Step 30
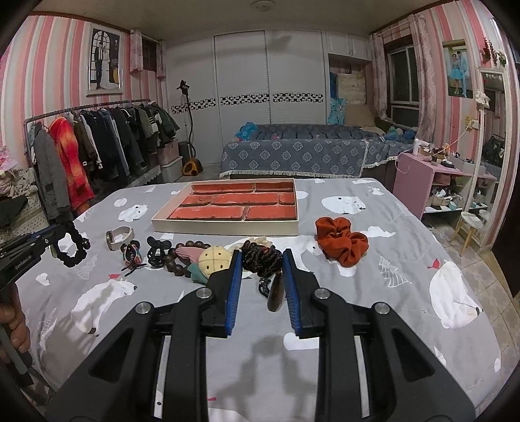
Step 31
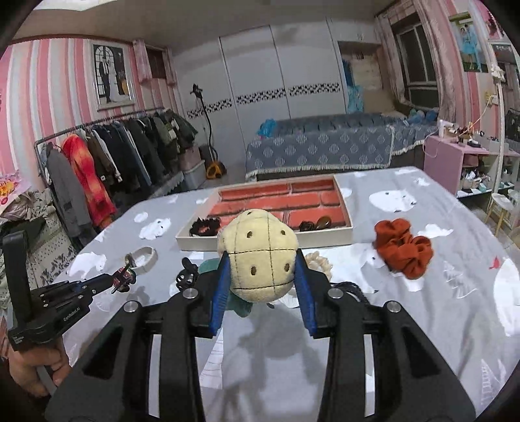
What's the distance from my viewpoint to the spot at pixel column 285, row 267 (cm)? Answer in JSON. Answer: {"answer_cm": 11.4}
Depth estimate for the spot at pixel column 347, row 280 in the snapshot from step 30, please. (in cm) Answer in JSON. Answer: {"answer_cm": 26.8}
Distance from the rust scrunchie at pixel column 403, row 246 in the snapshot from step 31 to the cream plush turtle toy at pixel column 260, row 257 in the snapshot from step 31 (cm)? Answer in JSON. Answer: {"answer_cm": 22.5}
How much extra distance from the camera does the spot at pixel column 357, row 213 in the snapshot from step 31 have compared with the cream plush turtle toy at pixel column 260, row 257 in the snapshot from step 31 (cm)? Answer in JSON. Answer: {"answer_cm": 25.5}
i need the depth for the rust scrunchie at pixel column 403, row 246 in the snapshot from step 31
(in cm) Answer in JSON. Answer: {"answer_cm": 22.0}
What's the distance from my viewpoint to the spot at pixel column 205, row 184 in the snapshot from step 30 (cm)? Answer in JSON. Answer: {"answer_cm": 62.3}
